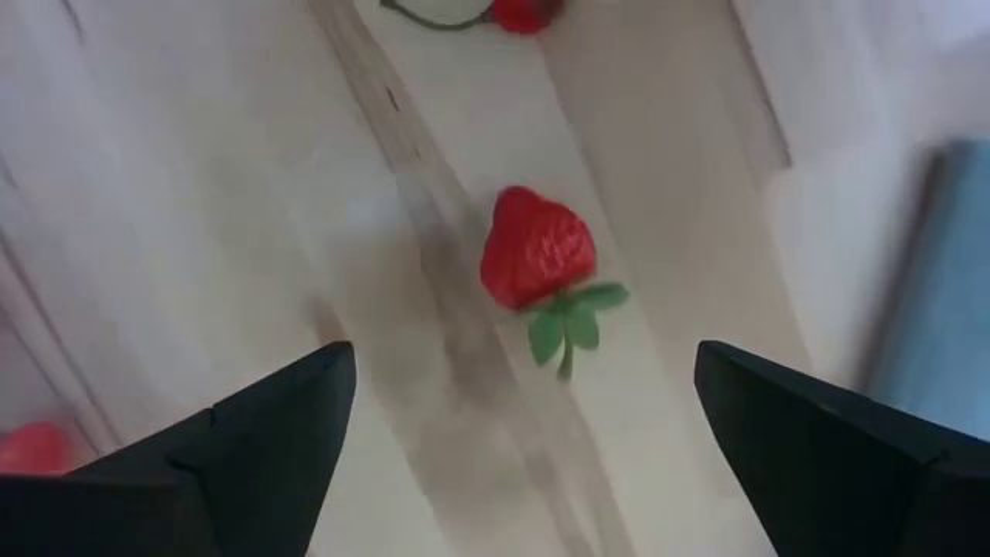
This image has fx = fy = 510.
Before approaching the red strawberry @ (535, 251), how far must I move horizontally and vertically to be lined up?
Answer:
Left by 0 mm, up by 17 mm.
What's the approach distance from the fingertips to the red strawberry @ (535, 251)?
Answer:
25 mm.
